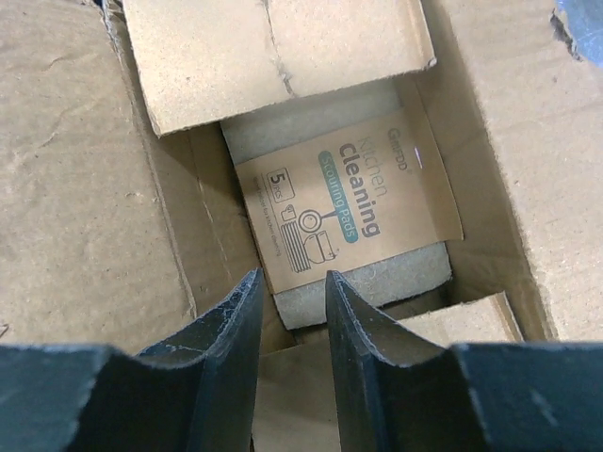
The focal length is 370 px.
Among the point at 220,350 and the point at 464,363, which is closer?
the point at 464,363

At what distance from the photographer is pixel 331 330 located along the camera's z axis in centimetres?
12.4

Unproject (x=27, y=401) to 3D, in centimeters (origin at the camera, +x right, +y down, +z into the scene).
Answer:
(-2.3, 1.5, 3.1)

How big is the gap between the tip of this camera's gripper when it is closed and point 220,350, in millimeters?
77

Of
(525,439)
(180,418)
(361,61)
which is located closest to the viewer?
(525,439)

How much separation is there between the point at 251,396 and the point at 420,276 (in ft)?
0.45

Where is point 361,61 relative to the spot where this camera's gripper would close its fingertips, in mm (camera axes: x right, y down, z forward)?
(26, -87, -3)

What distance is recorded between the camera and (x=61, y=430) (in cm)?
3.0

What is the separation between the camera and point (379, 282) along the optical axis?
214mm

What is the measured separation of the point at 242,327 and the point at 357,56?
0.11m

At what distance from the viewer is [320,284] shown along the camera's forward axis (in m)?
0.21

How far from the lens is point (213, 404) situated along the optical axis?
6.2cm

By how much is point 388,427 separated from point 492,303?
10.9 centimetres

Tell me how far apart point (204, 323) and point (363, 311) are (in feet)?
0.14

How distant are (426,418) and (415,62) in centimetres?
14.4

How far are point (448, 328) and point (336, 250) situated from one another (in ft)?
0.27

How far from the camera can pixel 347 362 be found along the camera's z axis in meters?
0.09

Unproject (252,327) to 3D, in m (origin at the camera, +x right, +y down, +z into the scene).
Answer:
(-0.014, 0.031, 0.113)

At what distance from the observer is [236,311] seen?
0.10 m

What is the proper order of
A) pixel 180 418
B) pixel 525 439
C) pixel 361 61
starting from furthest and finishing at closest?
pixel 361 61 → pixel 180 418 → pixel 525 439

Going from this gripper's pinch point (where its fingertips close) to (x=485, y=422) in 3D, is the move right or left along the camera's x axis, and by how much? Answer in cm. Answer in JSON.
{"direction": "right", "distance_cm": 1.8}

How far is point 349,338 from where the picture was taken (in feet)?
0.27

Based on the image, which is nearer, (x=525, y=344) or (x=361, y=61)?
(x=525, y=344)

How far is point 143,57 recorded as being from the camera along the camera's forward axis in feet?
0.46

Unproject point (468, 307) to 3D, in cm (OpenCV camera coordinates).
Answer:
(6.8, 3.2, 14.8)
